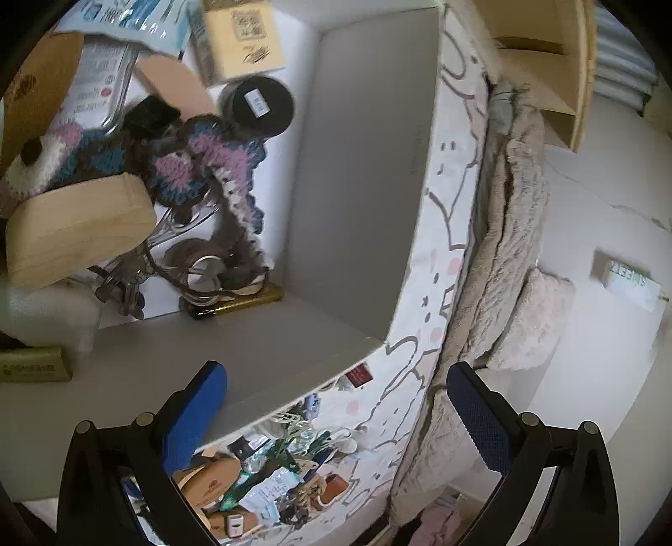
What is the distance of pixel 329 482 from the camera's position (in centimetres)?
43.5

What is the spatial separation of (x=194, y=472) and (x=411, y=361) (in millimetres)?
468

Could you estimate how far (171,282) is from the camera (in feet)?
0.446

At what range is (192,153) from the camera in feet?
0.355

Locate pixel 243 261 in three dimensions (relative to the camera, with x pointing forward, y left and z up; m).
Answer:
(0.152, 0.058, 0.017)

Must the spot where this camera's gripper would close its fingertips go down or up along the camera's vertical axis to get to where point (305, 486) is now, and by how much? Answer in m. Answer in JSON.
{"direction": "down", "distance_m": 0.295}

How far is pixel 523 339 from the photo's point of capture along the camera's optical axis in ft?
2.336

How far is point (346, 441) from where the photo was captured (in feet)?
1.349

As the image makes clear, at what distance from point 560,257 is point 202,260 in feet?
3.821

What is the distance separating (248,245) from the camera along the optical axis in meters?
0.152

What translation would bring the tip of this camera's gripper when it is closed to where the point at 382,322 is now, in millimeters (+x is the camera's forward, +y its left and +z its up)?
(45, -29, 14)

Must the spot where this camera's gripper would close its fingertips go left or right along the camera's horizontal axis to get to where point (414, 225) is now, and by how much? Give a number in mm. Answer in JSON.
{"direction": "right", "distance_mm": 45}

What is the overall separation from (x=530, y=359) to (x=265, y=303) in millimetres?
977

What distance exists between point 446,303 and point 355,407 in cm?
34.1

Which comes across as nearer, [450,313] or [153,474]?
[153,474]

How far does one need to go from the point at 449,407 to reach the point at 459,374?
2.696 feet

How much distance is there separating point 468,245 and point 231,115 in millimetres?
614

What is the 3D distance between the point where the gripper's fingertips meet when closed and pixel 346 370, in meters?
0.020

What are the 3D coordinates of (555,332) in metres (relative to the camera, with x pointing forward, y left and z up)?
(0.698, -0.794, -0.157)

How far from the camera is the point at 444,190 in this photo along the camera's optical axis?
427 millimetres

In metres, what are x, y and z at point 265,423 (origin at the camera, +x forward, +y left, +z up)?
(0.222, 0.071, -0.131)

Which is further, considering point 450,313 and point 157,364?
point 450,313

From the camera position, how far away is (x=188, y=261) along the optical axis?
5.62 inches

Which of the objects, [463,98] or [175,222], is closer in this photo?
[175,222]

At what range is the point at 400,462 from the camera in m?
0.868

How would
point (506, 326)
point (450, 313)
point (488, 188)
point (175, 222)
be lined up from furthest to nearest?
point (506, 326)
point (450, 313)
point (488, 188)
point (175, 222)

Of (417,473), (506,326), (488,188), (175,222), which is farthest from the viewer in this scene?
(417,473)
